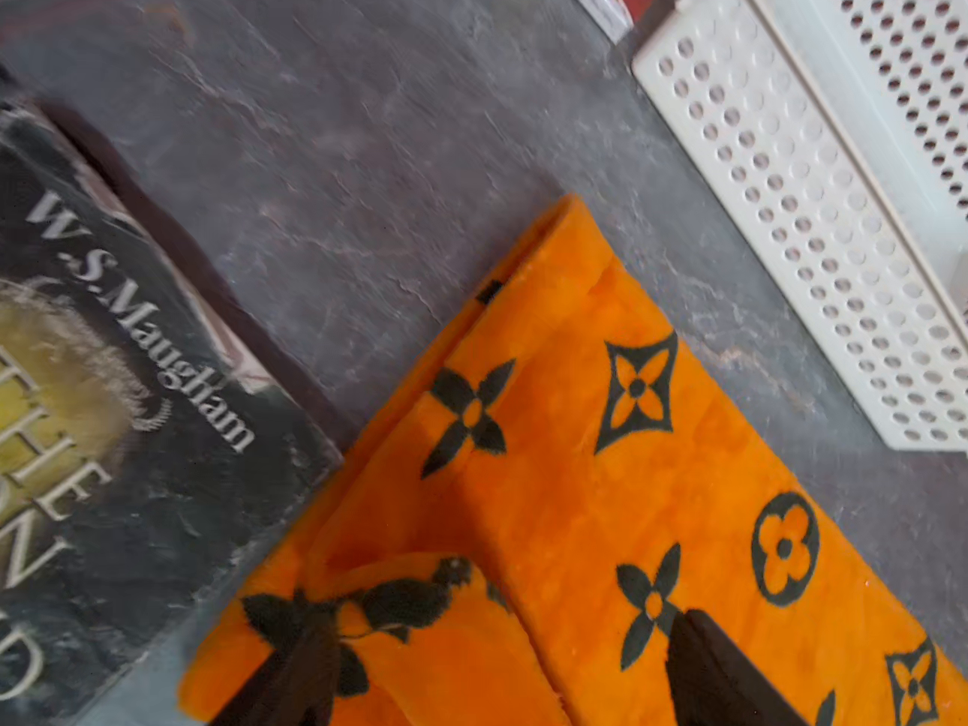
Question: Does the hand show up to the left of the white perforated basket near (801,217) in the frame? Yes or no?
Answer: yes

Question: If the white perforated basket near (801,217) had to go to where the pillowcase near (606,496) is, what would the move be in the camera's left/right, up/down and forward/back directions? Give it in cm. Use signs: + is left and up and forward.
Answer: (13, -14, -6)

